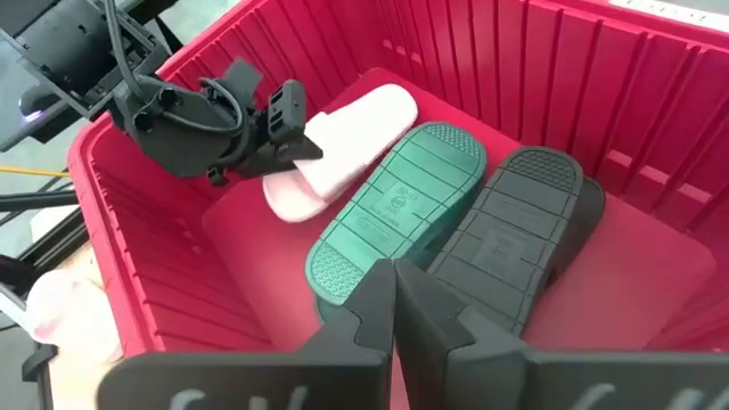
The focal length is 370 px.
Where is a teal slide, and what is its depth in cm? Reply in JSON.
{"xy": [392, 211], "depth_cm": 37.0}
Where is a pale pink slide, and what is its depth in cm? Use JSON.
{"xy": [354, 125], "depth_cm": 48.5}
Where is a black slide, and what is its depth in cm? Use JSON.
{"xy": [508, 232], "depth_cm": 31.9}
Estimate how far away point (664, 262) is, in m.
0.346
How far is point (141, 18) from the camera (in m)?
0.806
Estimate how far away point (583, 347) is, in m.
0.338
